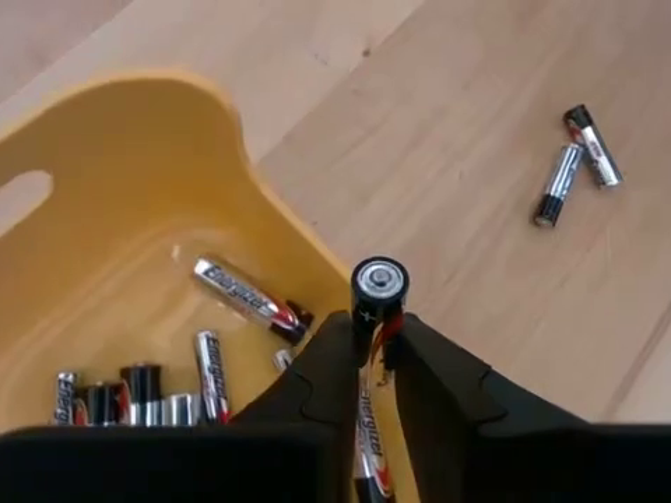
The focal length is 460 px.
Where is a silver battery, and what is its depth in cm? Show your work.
Location: (179, 404)
Edges: (164, 410), (199, 410)
Size in the image = 199 - 164 = 35 px
Real size ≈ 1.2 cm
Distance from the camera = focal length × real size / size in the image = 460 × 1.2 / 35 = 15.8 cm
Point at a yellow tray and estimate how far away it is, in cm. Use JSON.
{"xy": [39, 250], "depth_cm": 14.2}
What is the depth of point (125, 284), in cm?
17.6
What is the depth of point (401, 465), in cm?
17.4
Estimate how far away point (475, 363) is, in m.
0.078
